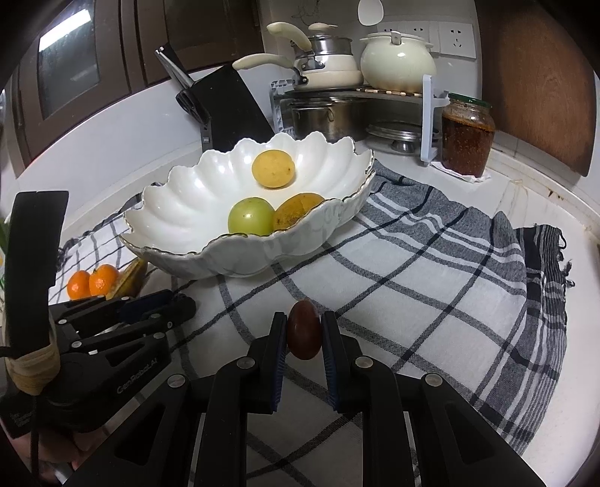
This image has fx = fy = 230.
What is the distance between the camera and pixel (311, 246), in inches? I'd estimate 6.7 inches.
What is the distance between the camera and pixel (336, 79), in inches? I'd estimate 15.2 inches.
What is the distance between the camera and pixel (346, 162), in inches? I'd estimate 10.3 inches.
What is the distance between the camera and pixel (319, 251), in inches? I'd estimate 8.6 inches.
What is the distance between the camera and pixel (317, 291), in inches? I'd estimate 7.3 inches.
